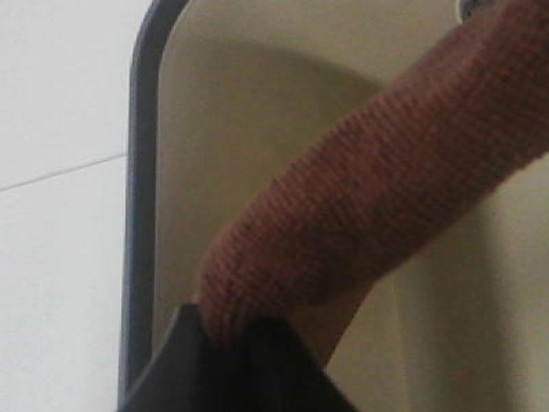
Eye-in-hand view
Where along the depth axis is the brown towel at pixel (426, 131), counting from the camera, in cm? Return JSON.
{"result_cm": 10.7}

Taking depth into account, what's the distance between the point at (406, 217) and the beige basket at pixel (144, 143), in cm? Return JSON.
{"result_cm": 17.5}

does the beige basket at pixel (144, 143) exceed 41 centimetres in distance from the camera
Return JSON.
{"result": false}

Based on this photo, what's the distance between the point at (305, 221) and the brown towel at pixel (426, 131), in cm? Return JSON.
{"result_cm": 2.3}

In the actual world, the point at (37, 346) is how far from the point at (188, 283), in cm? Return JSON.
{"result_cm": 34.1}

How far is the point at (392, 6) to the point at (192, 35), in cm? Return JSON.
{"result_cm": 8.6}

